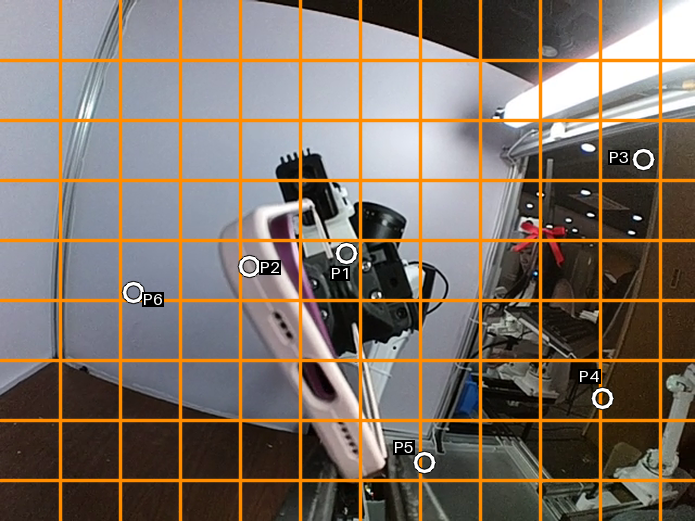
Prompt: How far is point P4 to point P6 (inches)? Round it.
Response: ~127 inches

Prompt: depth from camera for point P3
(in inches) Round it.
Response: ~124 inches

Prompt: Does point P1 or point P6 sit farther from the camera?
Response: point P6

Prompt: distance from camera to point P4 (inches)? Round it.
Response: ~96 inches

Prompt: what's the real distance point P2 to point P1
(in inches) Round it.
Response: ~7 inches

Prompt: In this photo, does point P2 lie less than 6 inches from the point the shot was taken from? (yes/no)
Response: yes

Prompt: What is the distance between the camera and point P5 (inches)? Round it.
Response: ~29 inches

